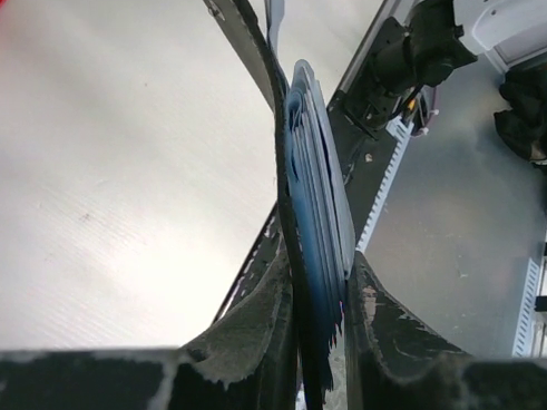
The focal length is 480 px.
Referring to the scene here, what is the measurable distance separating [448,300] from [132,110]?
472 millimetres

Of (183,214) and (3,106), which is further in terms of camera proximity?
(183,214)

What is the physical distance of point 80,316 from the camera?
15.54 inches

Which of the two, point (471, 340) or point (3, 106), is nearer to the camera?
point (3, 106)

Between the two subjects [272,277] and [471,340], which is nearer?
[272,277]

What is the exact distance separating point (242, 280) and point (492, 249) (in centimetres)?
45.6

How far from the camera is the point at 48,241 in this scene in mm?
392

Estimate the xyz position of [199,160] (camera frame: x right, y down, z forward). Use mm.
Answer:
(-70, -43, 477)

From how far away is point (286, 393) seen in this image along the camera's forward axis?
8.4 centimetres

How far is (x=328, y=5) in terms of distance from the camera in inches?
24.48

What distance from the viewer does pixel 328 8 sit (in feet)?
2.036

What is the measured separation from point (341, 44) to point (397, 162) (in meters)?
0.173

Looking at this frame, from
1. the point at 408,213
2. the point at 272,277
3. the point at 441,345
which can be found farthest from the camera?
the point at 408,213

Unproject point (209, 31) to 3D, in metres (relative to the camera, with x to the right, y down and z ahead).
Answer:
(-0.065, -0.181, 0.511)

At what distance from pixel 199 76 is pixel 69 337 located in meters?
0.267

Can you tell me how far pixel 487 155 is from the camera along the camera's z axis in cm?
77.6

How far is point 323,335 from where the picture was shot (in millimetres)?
111

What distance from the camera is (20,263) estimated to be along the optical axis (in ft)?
1.246

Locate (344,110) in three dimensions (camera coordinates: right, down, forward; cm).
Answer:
(9.0, -11.8, 59.5)

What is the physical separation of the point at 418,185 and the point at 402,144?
0.062 m

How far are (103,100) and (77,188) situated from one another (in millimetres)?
82

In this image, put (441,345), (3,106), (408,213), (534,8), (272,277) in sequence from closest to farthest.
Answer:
(441,345) → (272,277) → (3,106) → (534,8) → (408,213)

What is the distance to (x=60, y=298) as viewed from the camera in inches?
15.37
